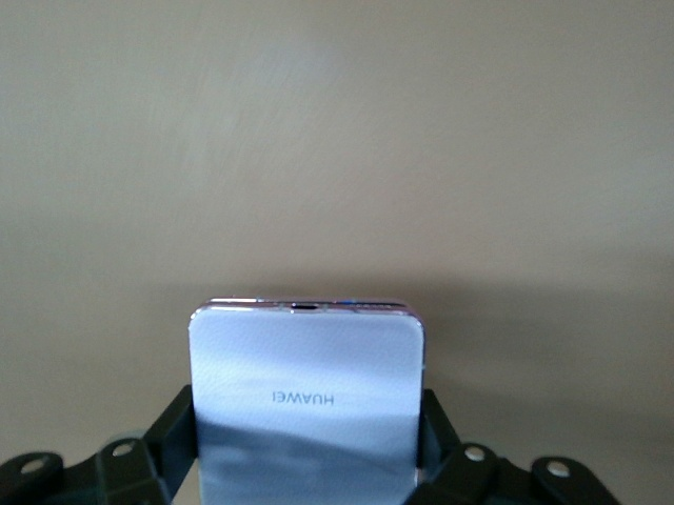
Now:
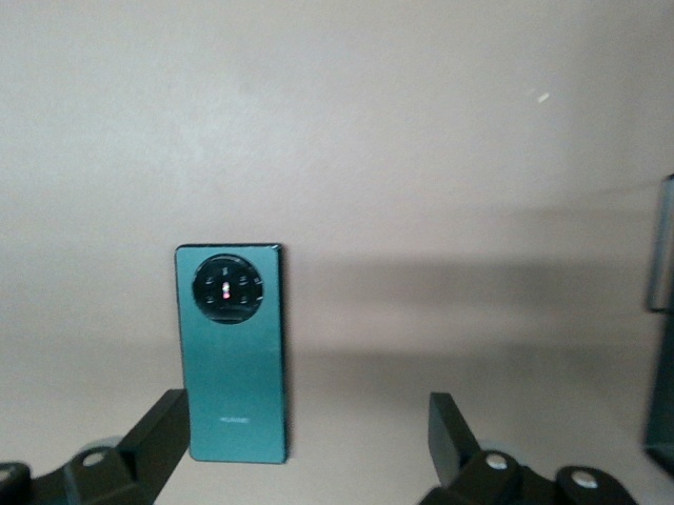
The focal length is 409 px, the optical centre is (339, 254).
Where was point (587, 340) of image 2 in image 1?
out of view
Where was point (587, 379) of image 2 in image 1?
out of view
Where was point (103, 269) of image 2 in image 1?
[62, 276]
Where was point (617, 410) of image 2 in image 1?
out of view
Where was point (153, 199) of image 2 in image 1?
[150, 181]
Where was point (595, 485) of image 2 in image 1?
on the gripper
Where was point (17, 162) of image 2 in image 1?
out of view
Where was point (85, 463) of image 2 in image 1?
on the gripper
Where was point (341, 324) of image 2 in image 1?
hidden
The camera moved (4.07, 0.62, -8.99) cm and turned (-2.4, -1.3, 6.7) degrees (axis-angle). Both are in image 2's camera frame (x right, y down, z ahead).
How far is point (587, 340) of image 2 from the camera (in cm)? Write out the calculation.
In image 1: out of view, so can't triangulate
Depth by eye ≈ 27.4 cm
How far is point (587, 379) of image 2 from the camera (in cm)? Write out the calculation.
In image 1: out of view, so can't triangulate
Depth by eye ≈ 27.7 cm
